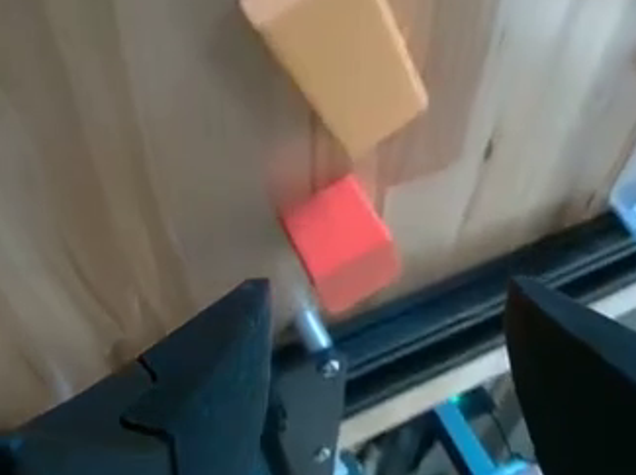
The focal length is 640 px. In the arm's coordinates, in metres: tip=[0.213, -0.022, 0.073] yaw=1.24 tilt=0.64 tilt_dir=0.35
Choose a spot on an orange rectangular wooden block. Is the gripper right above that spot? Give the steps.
Orange rectangular wooden block: pixel (316, 6)
Going straight down, the gripper lands at: (230, 33)
Error right in the picture ≈ 0.018 m
Error up in the picture ≈ 0.012 m
Picture right, in the arm's axes = (cos(yaw), sin(yaw)) = (cos(1.24), sin(1.24)) = (0.325, 0.946)
Picture up, in the arm's axes = (-sin(yaw), cos(yaw)) = (-0.946, 0.325)
Move = error right × picture right + error up × picture up = 0.018 × (0.325, 0.946) + 0.012 × (-0.946, 0.325) = (-0.006, 0.021) m
Target = tip + move = (0.213, -0.022) + (-0.006, 0.021) = (0.207, -0.001) m
Distance to move = √((-0.006)² + 0.021²) = 0.022 m
Lined up (within 0.02 m)? 0.022 ≥ 0.02, so no
